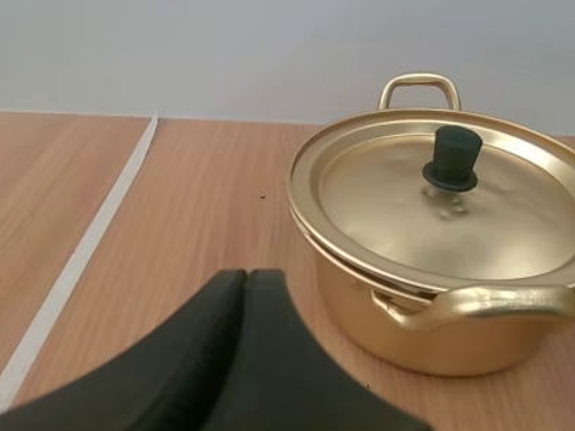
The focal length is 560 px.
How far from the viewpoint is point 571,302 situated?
0.633 feet

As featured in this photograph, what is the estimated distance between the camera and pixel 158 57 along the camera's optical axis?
47.1cm

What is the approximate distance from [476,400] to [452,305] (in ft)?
0.286

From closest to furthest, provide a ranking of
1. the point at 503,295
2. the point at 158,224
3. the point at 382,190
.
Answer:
the point at 503,295
the point at 382,190
the point at 158,224

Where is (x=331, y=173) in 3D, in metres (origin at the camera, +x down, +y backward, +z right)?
(-0.023, -0.301, 0.024)

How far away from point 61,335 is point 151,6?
27.5 centimetres

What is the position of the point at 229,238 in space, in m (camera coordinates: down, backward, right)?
(0.015, -0.366, -0.038)

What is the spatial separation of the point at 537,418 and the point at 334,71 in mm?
312

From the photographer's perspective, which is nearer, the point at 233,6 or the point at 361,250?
the point at 361,250

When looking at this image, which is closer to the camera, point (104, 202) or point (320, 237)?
point (320, 237)

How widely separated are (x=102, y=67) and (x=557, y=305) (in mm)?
418

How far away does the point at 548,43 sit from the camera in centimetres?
43.7

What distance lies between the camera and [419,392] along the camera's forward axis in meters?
0.271

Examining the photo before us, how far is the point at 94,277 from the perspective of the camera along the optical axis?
33.5 centimetres

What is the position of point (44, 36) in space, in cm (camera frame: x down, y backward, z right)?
(-15.3, -46.6, -20.6)

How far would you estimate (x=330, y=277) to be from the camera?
274mm

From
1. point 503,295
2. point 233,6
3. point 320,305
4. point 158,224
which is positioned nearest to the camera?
point 503,295

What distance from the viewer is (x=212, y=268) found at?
0.342 m

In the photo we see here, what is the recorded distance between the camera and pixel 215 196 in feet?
1.331

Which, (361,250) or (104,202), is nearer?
(361,250)

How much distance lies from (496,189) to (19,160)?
1.179ft

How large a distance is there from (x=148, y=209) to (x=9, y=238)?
0.088 meters

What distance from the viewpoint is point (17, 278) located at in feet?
1.091
